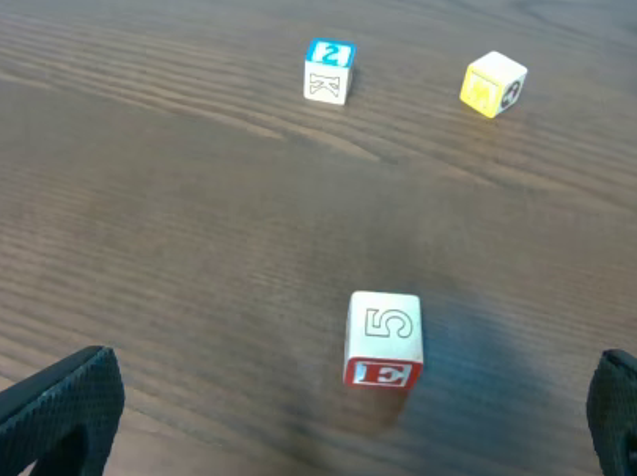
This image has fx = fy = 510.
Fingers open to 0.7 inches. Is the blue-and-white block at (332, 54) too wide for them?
yes
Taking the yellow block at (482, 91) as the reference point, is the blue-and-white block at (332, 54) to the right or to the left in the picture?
left
